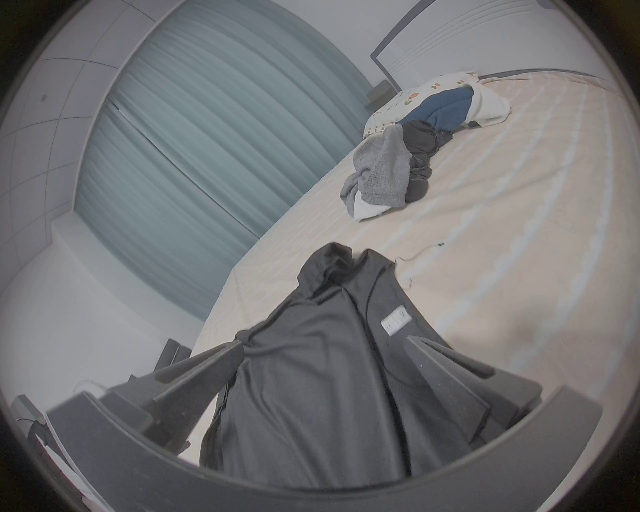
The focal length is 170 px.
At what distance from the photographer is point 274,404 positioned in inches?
7.94

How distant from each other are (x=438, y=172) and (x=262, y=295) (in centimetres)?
54.4

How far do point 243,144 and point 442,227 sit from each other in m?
1.542

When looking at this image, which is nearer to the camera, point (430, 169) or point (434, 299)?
point (434, 299)

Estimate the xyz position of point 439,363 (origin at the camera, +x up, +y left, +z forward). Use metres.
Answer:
(-0.046, -0.052, 0.057)

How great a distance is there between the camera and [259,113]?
1091 mm

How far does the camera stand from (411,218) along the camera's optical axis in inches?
10.18

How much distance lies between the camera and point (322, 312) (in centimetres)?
26.3

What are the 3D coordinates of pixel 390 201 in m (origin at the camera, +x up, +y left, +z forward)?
(0.096, -0.124, 0.280)

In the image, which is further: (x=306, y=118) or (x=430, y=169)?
(x=306, y=118)

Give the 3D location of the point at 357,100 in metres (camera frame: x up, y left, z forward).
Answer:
(1.363, -0.332, 1.165)

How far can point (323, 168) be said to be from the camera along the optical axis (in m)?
1.381

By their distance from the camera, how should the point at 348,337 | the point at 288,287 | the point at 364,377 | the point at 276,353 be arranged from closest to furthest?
the point at 364,377 → the point at 348,337 → the point at 276,353 → the point at 288,287

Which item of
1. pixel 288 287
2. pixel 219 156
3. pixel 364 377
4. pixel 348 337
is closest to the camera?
pixel 364 377

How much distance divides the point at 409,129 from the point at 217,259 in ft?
6.198

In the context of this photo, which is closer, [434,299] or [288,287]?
[434,299]

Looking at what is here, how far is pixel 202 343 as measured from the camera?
0.681 metres

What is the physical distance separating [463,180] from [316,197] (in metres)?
0.690

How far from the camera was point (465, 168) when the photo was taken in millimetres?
227

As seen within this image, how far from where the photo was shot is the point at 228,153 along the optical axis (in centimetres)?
120.7

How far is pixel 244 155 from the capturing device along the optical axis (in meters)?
1.238

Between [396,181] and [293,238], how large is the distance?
44.3 centimetres

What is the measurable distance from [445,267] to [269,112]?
5.190 feet
